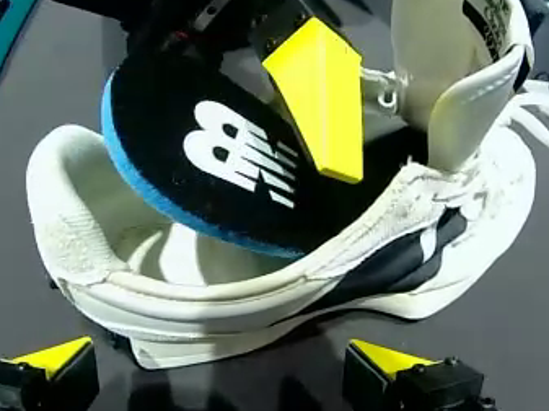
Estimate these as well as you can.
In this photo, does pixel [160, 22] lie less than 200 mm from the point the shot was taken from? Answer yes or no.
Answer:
yes
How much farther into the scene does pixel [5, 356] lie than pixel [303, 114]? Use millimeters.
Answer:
About 68 mm.
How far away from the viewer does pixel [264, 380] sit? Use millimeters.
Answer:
It's roughly 166 mm from the lens.
